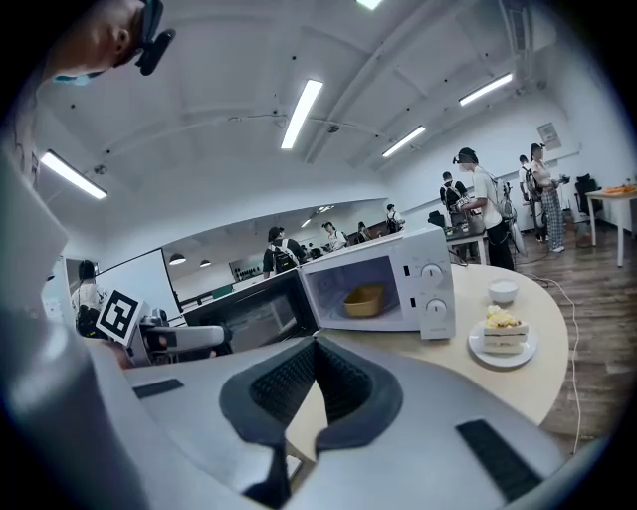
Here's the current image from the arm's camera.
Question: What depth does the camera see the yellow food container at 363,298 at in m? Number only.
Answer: 0.5

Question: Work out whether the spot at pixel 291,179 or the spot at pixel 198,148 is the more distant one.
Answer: spot at pixel 291,179

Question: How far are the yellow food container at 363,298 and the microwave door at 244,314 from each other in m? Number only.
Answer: 0.4

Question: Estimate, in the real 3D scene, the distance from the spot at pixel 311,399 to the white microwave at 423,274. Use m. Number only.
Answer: 0.3

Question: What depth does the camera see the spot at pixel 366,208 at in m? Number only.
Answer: 5.3

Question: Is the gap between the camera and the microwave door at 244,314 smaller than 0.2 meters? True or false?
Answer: false

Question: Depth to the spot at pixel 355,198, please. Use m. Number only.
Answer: 4.0

